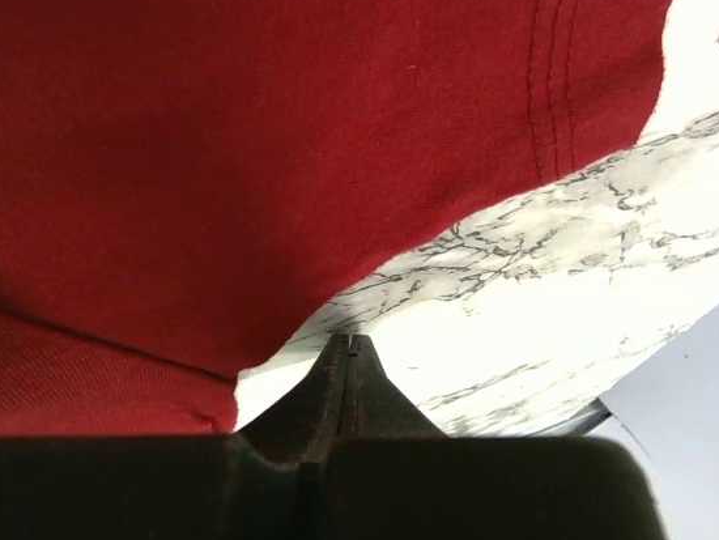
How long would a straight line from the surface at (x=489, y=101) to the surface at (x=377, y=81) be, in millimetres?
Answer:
23 mm
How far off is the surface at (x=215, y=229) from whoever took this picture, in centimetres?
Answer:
8.9 cm
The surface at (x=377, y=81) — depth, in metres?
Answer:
0.080 m
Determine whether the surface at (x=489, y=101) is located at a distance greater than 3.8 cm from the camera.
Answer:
yes
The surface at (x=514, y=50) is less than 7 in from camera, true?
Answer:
yes
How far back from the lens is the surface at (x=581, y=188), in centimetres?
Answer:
13.4 cm
